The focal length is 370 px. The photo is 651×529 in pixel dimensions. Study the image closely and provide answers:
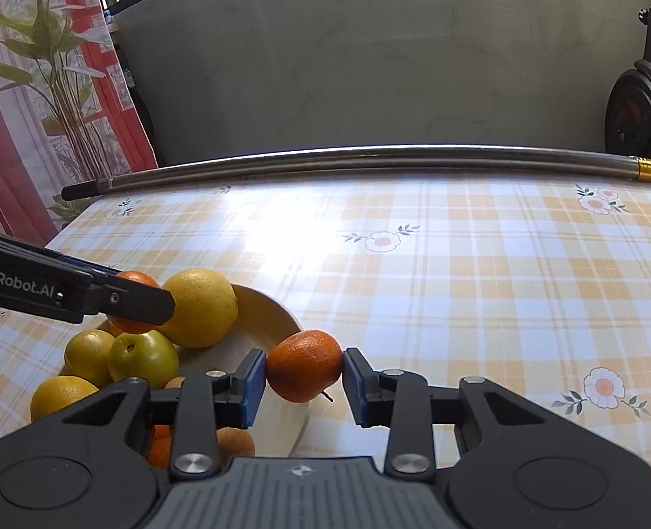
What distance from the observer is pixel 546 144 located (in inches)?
46.47

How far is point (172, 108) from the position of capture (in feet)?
4.835

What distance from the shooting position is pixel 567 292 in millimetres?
229

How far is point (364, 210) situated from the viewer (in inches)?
14.18

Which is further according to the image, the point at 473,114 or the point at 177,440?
the point at 473,114

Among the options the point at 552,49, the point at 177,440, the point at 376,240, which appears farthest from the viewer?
the point at 552,49

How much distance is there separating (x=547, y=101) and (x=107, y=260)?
55.33 inches

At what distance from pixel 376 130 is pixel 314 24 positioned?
0.474 m

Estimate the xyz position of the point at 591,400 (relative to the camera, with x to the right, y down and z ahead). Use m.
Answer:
(0.156, 0.077, 0.163)

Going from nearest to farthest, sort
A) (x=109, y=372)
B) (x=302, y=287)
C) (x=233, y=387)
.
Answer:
(x=233, y=387) → (x=109, y=372) → (x=302, y=287)

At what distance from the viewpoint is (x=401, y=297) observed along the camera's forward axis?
260mm

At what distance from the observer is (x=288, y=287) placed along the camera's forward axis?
29.1 cm

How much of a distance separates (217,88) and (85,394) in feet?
4.867

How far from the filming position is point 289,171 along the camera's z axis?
461 mm

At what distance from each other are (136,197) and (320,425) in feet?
1.563

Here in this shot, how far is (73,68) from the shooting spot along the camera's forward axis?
682 mm

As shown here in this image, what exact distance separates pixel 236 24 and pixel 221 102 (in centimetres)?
35.0

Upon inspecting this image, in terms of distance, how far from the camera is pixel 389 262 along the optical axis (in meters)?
0.293

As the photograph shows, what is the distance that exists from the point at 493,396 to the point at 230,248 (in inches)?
11.99

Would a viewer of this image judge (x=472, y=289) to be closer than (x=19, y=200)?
Yes

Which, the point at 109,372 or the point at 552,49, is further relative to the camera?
the point at 552,49

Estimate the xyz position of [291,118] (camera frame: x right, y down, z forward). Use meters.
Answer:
(-0.132, -0.588, 1.404)

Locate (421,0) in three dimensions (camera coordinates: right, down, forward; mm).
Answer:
(340, -891, 992)
